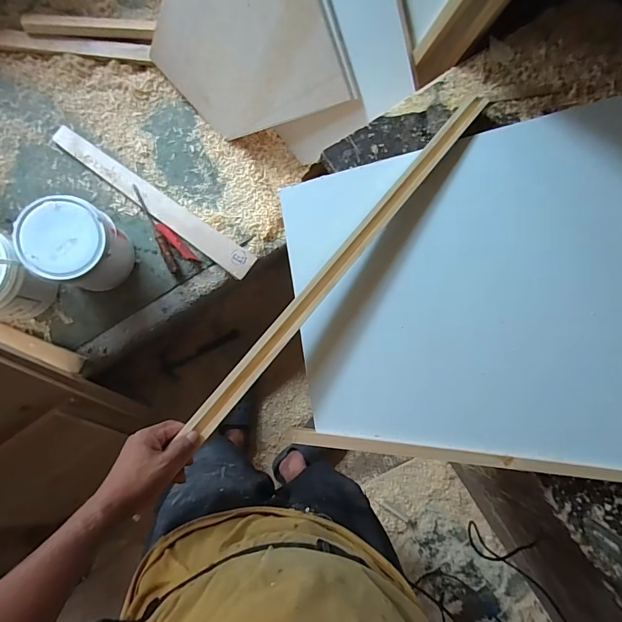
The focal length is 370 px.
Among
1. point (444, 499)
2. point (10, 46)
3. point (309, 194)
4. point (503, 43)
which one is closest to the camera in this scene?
point (309, 194)

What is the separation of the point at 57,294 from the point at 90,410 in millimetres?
317

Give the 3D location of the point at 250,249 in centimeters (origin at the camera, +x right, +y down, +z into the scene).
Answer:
(-16.6, -17.0, 102.5)

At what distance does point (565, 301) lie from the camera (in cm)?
62.1

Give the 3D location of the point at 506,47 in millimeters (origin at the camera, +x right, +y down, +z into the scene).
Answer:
(356, -479, 682)

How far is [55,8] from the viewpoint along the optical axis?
994 millimetres

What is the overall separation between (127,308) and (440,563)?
1.320m

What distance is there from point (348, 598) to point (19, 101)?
1280mm

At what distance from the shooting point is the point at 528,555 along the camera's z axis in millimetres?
1043

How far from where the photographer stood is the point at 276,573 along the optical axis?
30.9 centimetres

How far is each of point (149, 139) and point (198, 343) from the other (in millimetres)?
640

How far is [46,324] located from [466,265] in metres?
0.988

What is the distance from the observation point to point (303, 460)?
1171 millimetres

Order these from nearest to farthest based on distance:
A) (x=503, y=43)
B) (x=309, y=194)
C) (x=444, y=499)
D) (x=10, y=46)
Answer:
(x=309, y=194)
(x=503, y=43)
(x=10, y=46)
(x=444, y=499)

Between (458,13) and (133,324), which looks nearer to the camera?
(458,13)

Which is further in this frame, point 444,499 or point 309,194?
point 444,499

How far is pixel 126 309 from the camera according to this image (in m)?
0.982

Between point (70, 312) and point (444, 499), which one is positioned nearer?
point (70, 312)

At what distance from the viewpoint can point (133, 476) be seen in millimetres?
420

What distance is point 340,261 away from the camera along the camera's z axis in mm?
561

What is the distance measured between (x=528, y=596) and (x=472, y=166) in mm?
1435

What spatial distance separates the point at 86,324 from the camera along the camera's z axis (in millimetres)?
977

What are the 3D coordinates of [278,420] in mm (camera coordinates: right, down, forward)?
(-113, 380, 1299)
